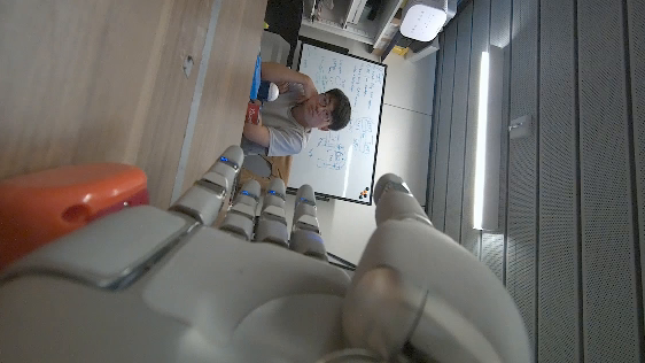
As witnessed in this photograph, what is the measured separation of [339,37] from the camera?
2.40 metres

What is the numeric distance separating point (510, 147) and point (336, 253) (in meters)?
1.48

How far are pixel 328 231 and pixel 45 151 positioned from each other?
2210mm

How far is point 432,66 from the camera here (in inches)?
103.70

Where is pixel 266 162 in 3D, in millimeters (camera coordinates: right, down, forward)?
(-377, -119, 1719)

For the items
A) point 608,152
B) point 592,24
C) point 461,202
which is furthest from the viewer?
point 461,202

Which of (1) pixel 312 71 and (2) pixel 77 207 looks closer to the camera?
(2) pixel 77 207

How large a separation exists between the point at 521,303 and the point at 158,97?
6.260 feet

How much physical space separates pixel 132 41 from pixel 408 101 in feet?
8.81

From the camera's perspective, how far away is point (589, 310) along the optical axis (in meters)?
1.15

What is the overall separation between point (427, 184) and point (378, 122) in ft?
2.59

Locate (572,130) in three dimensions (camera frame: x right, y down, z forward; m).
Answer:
(1.296, -0.245, 1.327)

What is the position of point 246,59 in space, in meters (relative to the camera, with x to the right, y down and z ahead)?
(-0.124, -0.184, 0.412)

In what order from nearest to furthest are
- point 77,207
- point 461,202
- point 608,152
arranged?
point 77,207, point 608,152, point 461,202

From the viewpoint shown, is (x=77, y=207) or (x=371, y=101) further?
(x=371, y=101)

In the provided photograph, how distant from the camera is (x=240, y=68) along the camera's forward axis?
0.39 m

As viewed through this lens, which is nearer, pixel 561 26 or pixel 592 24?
pixel 592 24

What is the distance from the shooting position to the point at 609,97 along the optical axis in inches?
47.00

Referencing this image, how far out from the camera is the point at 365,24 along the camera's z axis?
7.659 ft

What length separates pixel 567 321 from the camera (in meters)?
1.23

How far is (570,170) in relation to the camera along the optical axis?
1.31m

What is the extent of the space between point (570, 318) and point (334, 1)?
2.58m

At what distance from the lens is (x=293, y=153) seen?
4.397 ft
